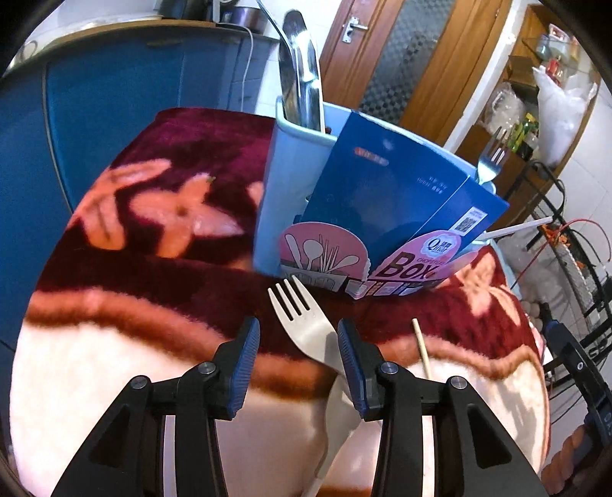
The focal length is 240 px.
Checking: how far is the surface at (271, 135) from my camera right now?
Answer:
12.1 in
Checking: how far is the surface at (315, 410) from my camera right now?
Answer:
4.5 in
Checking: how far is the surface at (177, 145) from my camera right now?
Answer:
9.2 in
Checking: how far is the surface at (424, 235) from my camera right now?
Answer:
4.7 in
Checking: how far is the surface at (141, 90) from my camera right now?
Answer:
15.7 in
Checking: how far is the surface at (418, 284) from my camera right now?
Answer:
6.9 in
